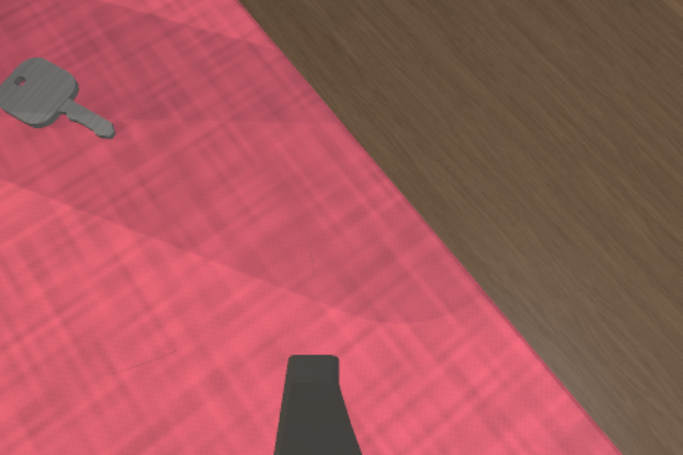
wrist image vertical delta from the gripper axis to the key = Up 27 millimeters.
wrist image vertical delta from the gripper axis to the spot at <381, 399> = Down 54 millimeters.
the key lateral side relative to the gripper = Left.
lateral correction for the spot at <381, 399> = Right.
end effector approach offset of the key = 118 millimeters.
